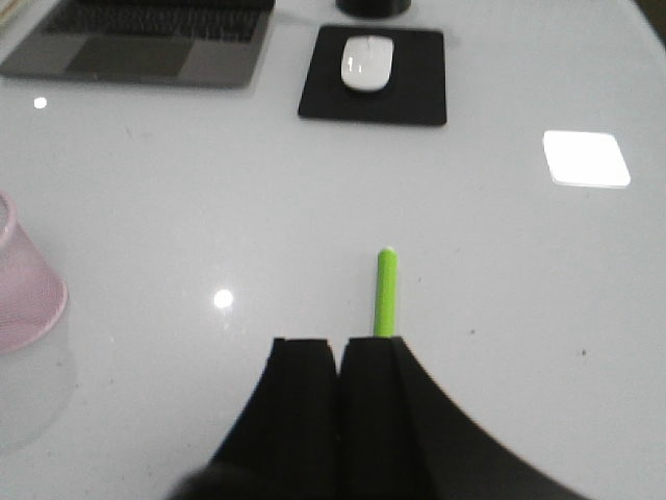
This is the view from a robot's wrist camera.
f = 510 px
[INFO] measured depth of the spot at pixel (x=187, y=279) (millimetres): 425
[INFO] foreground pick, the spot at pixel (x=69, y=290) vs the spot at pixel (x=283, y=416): spot at pixel (x=283, y=416)
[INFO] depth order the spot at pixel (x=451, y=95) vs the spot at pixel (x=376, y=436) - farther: spot at pixel (x=451, y=95)
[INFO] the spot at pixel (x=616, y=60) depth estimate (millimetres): 623
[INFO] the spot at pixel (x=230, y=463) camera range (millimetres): 77
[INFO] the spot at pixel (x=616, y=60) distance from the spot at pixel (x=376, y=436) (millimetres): 681
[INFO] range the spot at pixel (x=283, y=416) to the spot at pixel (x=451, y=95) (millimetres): 549
